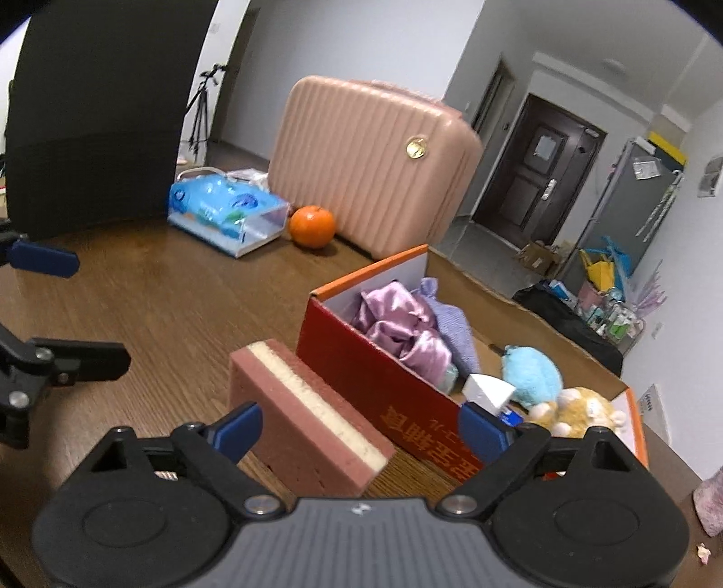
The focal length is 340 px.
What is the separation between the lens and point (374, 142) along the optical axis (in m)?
0.403

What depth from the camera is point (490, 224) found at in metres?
4.335

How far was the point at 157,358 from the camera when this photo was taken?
0.228 m

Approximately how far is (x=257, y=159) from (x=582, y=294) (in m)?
3.523

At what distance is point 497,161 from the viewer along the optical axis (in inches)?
153.80

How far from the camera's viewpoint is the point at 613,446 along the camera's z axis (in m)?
0.069

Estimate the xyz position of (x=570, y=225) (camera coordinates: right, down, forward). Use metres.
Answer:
(2.725, -1.330, 3.671)

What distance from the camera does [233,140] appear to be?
11.530ft

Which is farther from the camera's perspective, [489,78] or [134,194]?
[489,78]

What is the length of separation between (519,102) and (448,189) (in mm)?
4401

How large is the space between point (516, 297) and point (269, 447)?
1.079m

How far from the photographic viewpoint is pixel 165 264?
0.318 meters

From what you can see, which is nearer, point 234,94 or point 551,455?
point 551,455

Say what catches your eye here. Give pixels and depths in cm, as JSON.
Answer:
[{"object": "red cardboard box", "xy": [388, 389], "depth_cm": 22.2}, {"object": "upright pink sponge", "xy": [307, 420], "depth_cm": 15.6}]

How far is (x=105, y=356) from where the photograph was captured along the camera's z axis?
11.0 centimetres

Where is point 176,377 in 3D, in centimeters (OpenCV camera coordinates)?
(-13.9, 3.8, 22.2)

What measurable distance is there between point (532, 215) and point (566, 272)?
1852 millimetres

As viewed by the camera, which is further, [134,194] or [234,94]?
[234,94]
